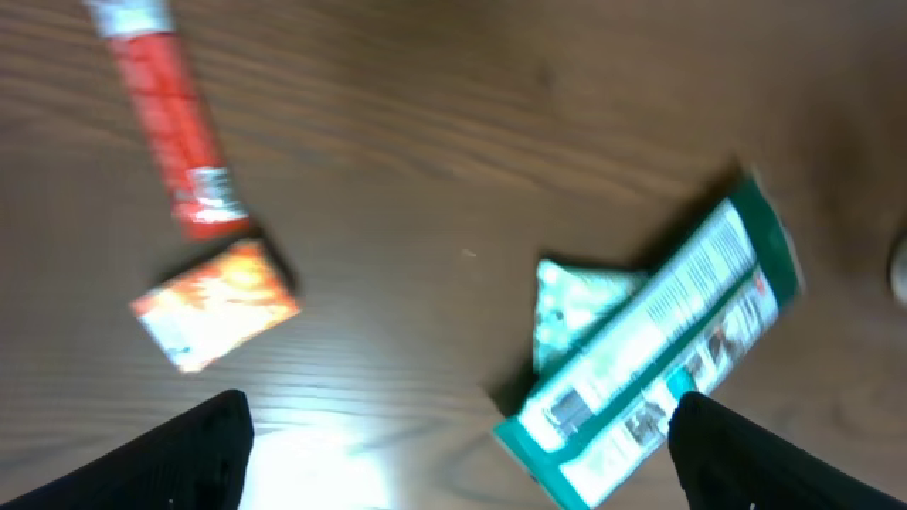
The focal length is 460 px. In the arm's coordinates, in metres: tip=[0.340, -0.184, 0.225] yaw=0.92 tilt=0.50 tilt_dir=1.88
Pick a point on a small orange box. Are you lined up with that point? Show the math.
Small orange box: pixel (224, 299)
Where the gripper would land: (354, 285)
Offset right in the image ≈ -0.077 m
Offset up in the image ≈ -0.003 m
Image right, in the arm's axes = (cos(yaw), sin(yaw)) = (cos(0.92), sin(0.92)) = (0.606, 0.796)
Image up, in the arm's axes = (-sin(yaw), cos(yaw)) = (-0.796, 0.606)
Move = offset right × image right + offset up × image up = -0.077 × (0.606, 0.796) + (-0.003) × (-0.796, 0.606) = (-0.044, -0.063) m
Target = tip + move = (0.340, -0.184) + (-0.044, -0.063) = (0.296, -0.247) m
Distance to move = √((-0.044)² + (-0.063)²) = 0.077 m
Lined up (within 0.02 m)? 0.077 ≥ 0.02, so no
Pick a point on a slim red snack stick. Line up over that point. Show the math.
Slim red snack stick: pixel (133, 20)
Where the gripper would land: (354, 285)
Offset right in the image ≈ -0.127 m
Offset up in the image ≈ 0.158 m
Image right, in the arm's axes = (cos(yaw), sin(yaw)) = (cos(0.92), sin(0.92)) = (0.606, 0.796)
Image up, in the arm's axes = (-sin(yaw), cos(yaw)) = (-0.796, 0.606)
Move = offset right × image right + offset up × image up = -0.127 × (0.606, 0.796) + 0.158 × (-0.796, 0.606) = (-0.203, -0.005) m
Target = tip + move = (0.340, -0.184) + (-0.203, -0.005) = (0.137, -0.189) m
Distance to move = √((-0.203)² + (-0.005)²) = 0.203 m
Lined up already (within 0.02 m)? 0.203 ≥ 0.02, so no
